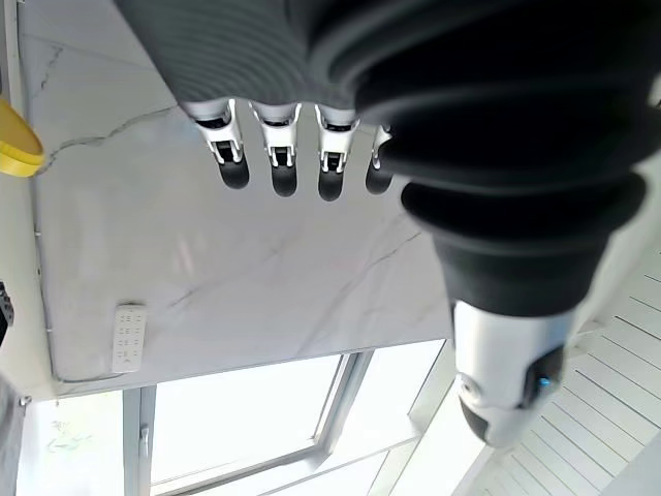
The extra depth of the spot at (95,431) over the spot at (165,76) is 95.1cm.
The extra depth of the spot at (604,395) over the spot at (651,45) is 224.6cm.
In camera coordinates, the spot at (175,247) has a depth of 80.8cm.
A string stretched from the spot at (95,431) to the spot at (90,285) would measure 59.2cm.
Seen from the camera, the spot at (156,253) lies at a depth of 79.3cm.
The z-distance from the camera to the spot at (90,285) is 75.3cm.
